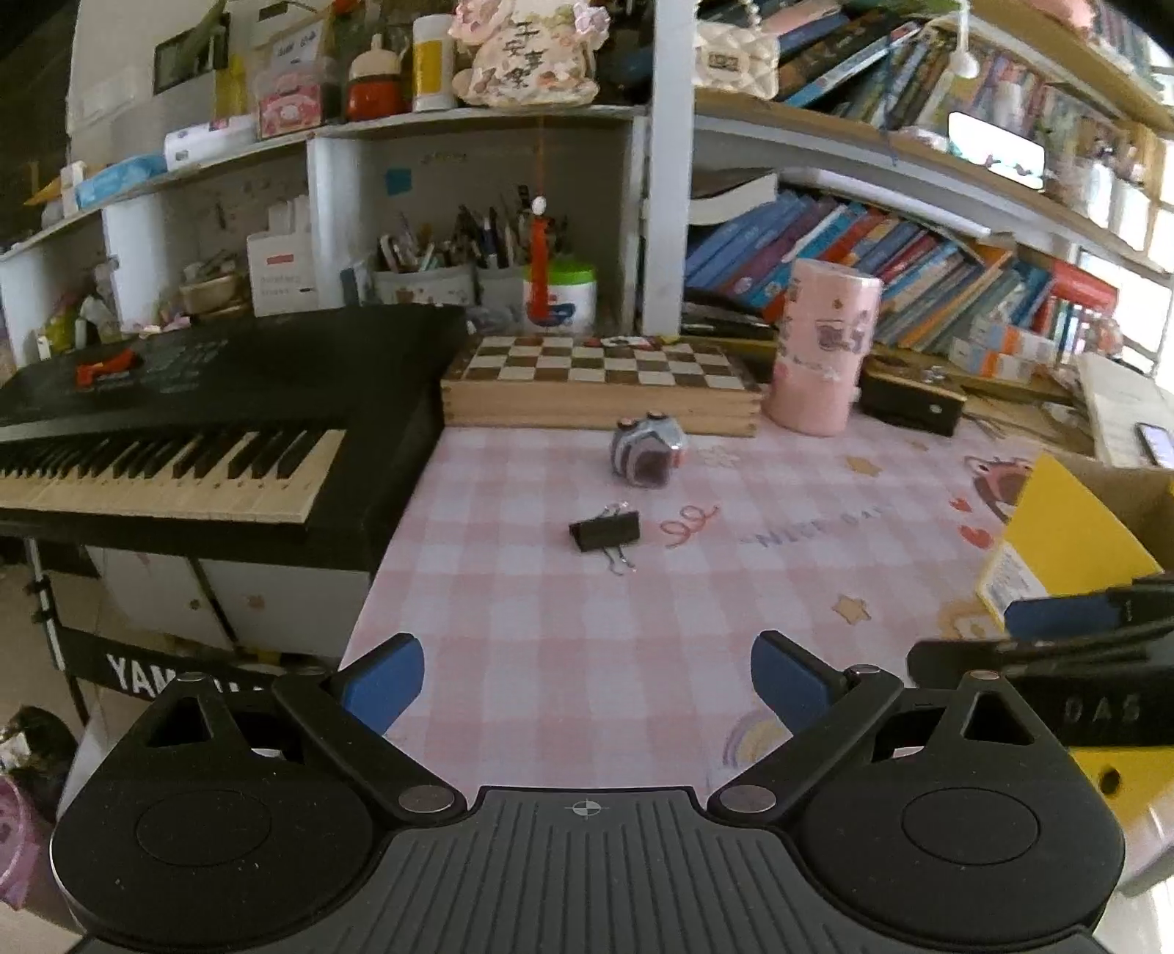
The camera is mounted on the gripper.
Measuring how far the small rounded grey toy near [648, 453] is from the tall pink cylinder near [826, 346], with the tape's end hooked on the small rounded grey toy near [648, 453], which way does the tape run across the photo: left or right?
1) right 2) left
1) right
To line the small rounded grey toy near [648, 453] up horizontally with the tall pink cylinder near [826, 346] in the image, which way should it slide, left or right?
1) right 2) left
1) right
